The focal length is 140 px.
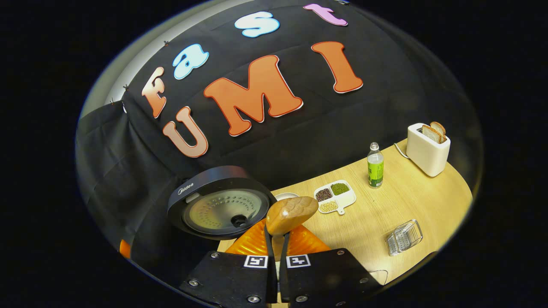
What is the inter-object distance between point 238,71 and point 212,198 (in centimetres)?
58.1

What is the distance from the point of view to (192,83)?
50.2 cm

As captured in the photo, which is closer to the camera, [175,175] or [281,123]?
[281,123]

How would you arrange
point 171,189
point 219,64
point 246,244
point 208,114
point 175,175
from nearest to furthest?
point 246,244
point 219,64
point 208,114
point 171,189
point 175,175

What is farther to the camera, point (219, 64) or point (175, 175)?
point (175, 175)

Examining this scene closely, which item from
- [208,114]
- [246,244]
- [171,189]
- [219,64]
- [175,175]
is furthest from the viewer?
[175,175]

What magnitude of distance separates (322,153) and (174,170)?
1.041 m

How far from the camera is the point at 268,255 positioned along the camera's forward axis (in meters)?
0.071

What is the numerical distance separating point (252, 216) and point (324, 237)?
0.939ft

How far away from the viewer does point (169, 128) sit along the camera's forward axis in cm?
66.2

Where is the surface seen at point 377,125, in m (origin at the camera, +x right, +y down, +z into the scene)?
(0.548, -0.190, 0.555)

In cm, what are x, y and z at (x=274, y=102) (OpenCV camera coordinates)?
(0.2, -27.6, 55.6)

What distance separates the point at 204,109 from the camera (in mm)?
587

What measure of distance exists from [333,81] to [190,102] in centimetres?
71.3

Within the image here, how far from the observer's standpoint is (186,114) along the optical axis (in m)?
0.604

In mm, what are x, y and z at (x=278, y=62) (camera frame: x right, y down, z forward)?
(16, -464, 451)

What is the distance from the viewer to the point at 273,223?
98mm

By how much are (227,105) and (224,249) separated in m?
0.816

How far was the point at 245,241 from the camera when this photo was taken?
3.46 inches

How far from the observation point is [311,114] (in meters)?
0.578

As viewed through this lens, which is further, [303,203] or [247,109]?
[247,109]

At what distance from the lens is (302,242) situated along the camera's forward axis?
8.8 cm

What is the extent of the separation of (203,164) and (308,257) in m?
0.883
